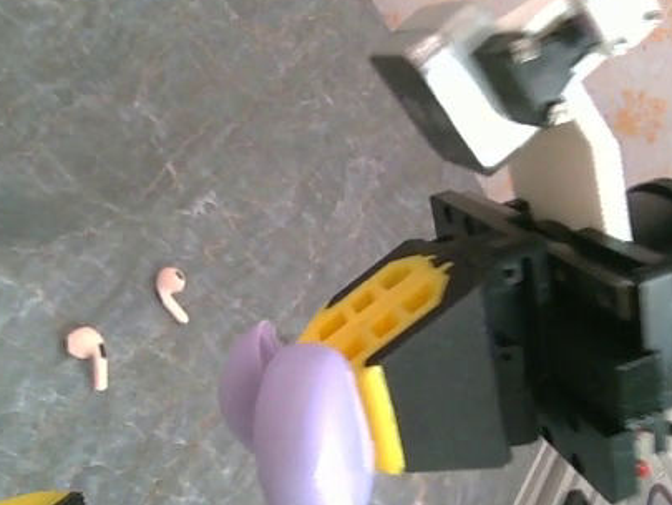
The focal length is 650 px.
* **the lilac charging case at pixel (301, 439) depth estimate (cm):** 13.9
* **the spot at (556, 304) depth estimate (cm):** 18.0
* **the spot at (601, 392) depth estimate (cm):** 16.4
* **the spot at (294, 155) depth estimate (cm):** 50.8
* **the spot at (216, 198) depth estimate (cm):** 43.7
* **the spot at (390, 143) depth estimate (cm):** 61.0
